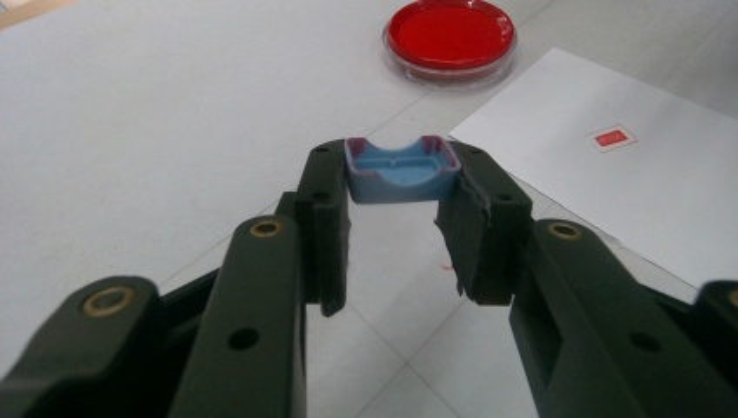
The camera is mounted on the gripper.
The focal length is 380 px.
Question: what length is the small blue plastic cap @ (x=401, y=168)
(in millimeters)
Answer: about 23 millimeters

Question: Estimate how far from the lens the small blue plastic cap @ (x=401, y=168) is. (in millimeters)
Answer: about 81 millimeters

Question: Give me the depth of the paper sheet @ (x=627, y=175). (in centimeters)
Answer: about 17.5 centimeters

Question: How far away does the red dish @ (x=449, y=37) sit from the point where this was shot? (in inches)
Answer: about 8.9 inches

